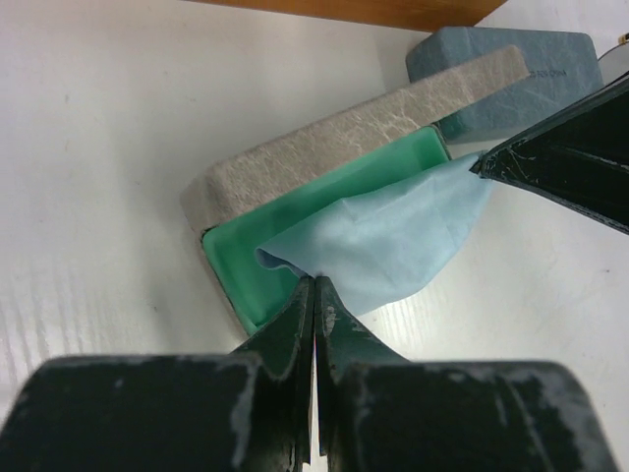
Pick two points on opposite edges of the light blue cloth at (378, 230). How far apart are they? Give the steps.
True size ≈ 5.5 cm
Endpoints: (364, 193), (403, 297)
Size in the image = sqrt((403 - 364)^2 + (297 - 193)^2) = 111 px
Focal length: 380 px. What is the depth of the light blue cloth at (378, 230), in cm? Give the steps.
Depth = focal length * true size / size in the image = 380 * 5.5 / 111 = 18.8 cm
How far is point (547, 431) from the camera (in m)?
0.03
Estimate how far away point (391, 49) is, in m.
0.25
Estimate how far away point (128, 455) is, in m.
0.03
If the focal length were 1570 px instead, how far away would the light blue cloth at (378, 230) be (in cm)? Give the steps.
Depth = focal length * true size / size in the image = 1570 * 5.5 / 111 = 77.8 cm
